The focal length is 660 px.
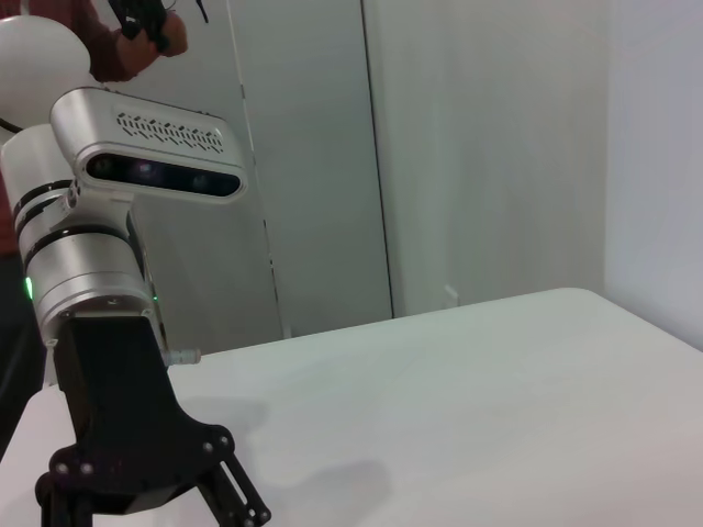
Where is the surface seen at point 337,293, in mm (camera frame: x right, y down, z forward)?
(-65, 87, 2026)

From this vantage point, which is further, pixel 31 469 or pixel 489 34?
pixel 489 34

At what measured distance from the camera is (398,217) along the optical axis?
1.816 m

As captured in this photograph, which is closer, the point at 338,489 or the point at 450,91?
the point at 338,489

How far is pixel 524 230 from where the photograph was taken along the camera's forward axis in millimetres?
1126

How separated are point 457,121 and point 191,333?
108.0 cm

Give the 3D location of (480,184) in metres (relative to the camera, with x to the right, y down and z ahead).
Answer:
(0.232, -0.153, 1.268)

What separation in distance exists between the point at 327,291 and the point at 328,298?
0.022 meters

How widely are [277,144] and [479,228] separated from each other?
0.776 metres

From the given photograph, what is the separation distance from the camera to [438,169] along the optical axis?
1458mm

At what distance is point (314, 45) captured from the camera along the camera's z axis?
5.919ft

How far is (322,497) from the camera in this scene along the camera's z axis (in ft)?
1.501

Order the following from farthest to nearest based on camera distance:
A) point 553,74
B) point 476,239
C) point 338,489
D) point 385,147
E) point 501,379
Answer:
point 385,147, point 476,239, point 553,74, point 501,379, point 338,489

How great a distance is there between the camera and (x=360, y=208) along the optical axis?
1955 millimetres

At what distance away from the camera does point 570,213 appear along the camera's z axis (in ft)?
3.219

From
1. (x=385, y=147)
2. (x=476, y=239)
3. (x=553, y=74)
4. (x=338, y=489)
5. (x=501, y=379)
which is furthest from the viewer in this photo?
(x=385, y=147)

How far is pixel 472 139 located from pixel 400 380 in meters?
0.774

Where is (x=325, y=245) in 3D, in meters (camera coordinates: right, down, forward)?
(-0.099, -0.059, 1.973)

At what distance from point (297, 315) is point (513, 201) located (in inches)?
40.22

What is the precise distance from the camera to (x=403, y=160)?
167.9 centimetres

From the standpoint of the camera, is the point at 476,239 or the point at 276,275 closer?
the point at 476,239

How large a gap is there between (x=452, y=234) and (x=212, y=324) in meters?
0.872

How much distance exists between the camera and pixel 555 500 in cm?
43.8
